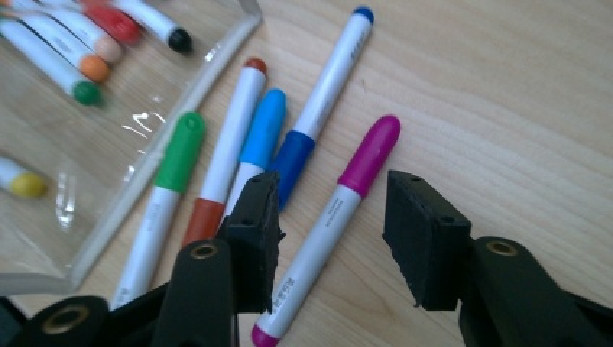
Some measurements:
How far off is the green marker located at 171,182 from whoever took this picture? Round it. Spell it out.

Seventeen centimetres.

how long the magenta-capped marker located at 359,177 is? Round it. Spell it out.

Four centimetres.

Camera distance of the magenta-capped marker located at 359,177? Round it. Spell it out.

Sixteen centimetres.

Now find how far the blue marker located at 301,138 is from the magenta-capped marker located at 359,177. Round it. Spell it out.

Four centimetres.

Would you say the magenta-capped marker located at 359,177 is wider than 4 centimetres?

No.

